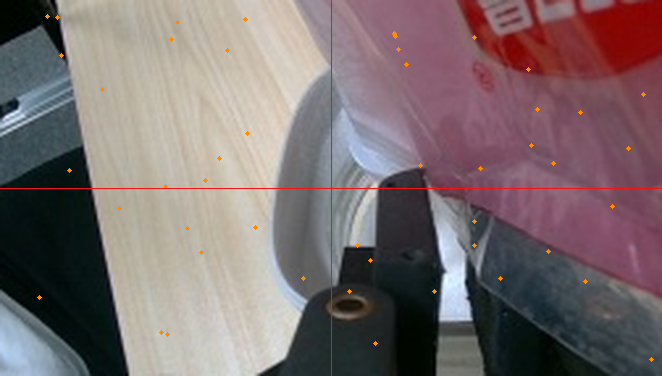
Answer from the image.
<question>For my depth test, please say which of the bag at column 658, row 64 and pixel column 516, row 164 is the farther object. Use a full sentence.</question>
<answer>When the bag at column 658, row 64 and pixel column 516, row 164 are compared by camera distance, the farther is pixel column 516, row 164.</answer>
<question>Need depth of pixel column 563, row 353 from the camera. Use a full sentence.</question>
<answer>The camera is separated from pixel column 563, row 353 by 6.9 cm.</answer>
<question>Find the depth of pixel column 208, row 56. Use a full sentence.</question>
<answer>The distance between the lens and pixel column 208, row 56 is 32.8 cm.</answer>
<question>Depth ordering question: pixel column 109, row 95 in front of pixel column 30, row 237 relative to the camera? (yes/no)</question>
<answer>yes</answer>
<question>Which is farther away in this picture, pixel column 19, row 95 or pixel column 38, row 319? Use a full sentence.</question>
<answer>Comparing pixel column 19, row 95 with pixel column 38, row 319, the object at greater depth is pixel column 19, row 95.</answer>
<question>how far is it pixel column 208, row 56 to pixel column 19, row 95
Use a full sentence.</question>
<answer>The distance from pixel column 208, row 56 to pixel column 19, row 95 is 129.3 cm.</answer>
